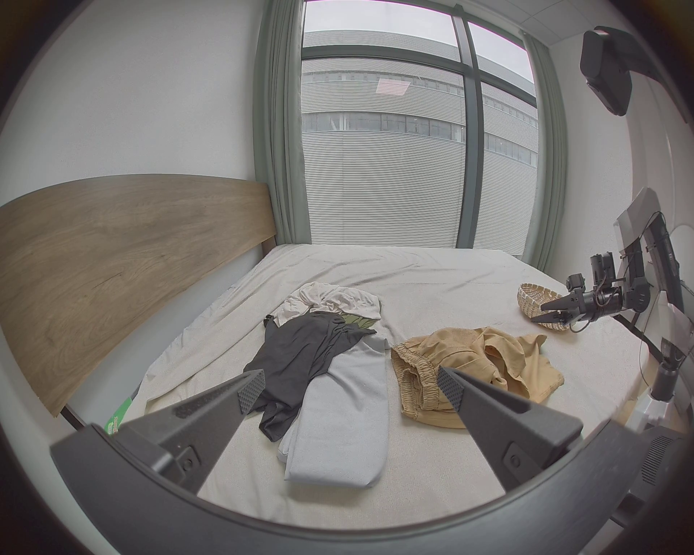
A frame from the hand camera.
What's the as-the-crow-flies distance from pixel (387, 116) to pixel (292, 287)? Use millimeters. The distance from pixel (387, 116) to pixel (292, 287) is 1451 millimeters.
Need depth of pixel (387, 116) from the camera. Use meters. Looking through the camera, pixel (387, 116) is about 1.154 meters away.
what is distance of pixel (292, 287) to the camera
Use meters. The z-distance from the camera to pixel (292, 287) is 0.754 meters.
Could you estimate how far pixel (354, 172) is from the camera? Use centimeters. The depth of pixel (354, 172) is 132.8 centimeters.
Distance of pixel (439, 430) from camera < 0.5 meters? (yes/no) Yes
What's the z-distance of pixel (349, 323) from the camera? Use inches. The z-distance from the camera to pixel (349, 323) is 21.1 inches.
